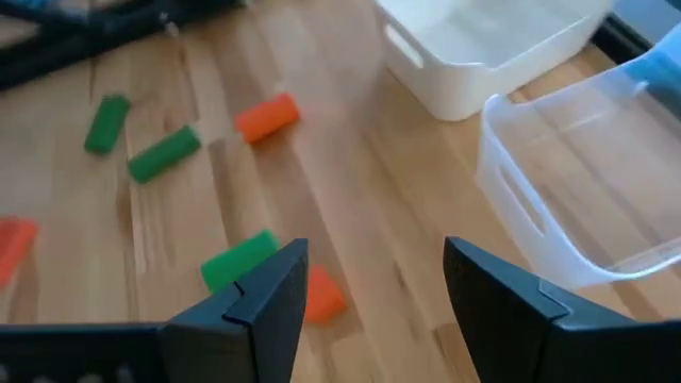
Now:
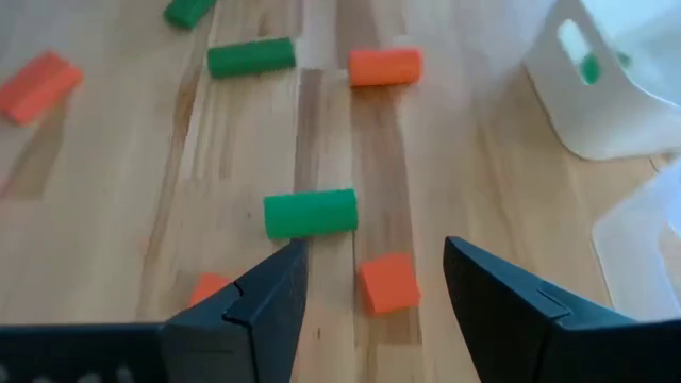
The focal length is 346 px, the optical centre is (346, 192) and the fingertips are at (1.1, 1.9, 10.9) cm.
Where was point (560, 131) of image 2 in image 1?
[428, 107]
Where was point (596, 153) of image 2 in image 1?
[460, 115]
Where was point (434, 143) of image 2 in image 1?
[330, 162]
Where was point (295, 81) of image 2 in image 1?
[205, 157]
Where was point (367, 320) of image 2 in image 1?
[317, 331]
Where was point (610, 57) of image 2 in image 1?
[419, 46]
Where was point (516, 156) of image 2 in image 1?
[400, 144]
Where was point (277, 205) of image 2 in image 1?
[220, 262]
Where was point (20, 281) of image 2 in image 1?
out of view
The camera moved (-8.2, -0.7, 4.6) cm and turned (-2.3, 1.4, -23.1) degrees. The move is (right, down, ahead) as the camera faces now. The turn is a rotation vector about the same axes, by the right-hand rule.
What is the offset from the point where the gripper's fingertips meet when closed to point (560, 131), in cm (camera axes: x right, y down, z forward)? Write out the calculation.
Same point in image 1: (428, 107)
Lens distortion: small
Corrected for the turn = (428, 107) rotated by (2.3, -1.4, 23.1) degrees = (450, 131)
Disparity in x = 450 − 560 = -110 px
Pixels from centre = 450 − 346 = 104 px
Depth = (focal length × move right − pixels from centre × move ahead) / disparity = (346 × (-8.2) − 104 × 4.6) / (-110) = (-2837.2 − 478.4) / (-110) = -3315.6 / (-110) = 30.1 cm
Right of the camera ≈ 18.8 cm
Down from the camera ≈ -5.4 cm
Offset = (right, down, depth) − fingertips = (18.8, -5.4, 30.1) − (1.1, 1.9, 10.9) = (17.7, -7.3, 19.2) cm
Would closing now pinch that exact spot? no
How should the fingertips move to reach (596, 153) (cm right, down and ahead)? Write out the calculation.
Same point in image 1: (460, 115)
Lens distortion: small
Corrected for the turn = (460, 115) rotated by (2.3, -1.4, 23.1) degrees = (475, 151)
Disparity in x = 475 − 596 = -121 px
Pixels from centre = 475 − 346 = 129 px
Depth = (focal length × move right − pixels from centre × move ahead) / disparity = (346 × (-8.2) − 129 × 4.6) / (-121) = (-2837.2 − 593.4) / (-121) = -3430.6 / (-121) = 28.4 cm
Right of the camera ≈ 20.8 cm
Down from the camera ≈ -3.2 cm
Offset = (right, down, depth) − fingertips = (20.8, -3.2, 28.4) − (1.1, 1.9, 10.9) = (19.7, -5.1, 17.5) cm
Would closing now pinch that exact spot? no
